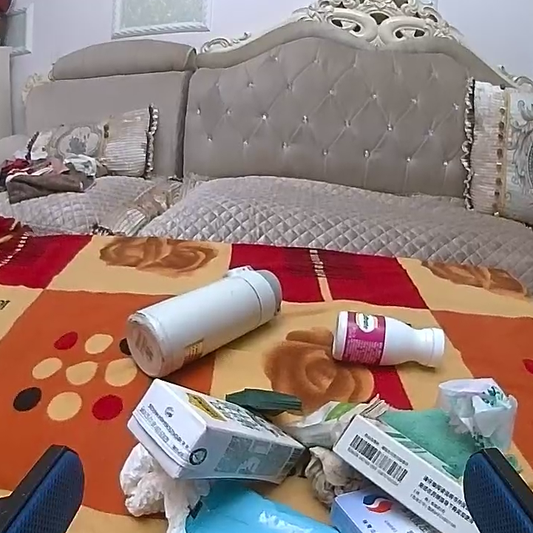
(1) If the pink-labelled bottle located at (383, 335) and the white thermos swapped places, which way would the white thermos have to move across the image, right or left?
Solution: right
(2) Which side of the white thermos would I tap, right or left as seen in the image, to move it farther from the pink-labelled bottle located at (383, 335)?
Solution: right
